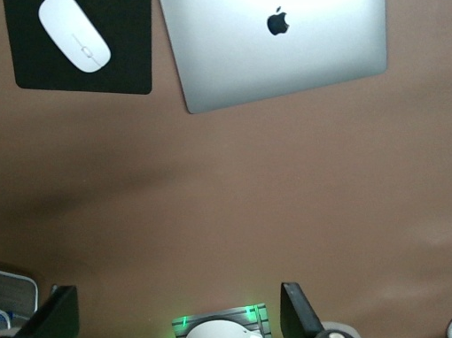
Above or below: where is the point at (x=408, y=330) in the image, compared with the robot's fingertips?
below

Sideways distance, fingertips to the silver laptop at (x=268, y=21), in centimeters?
right 10.1 centimeters

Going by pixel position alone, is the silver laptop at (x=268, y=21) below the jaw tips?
no

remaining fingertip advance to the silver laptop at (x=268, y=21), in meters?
around 0.337 meters

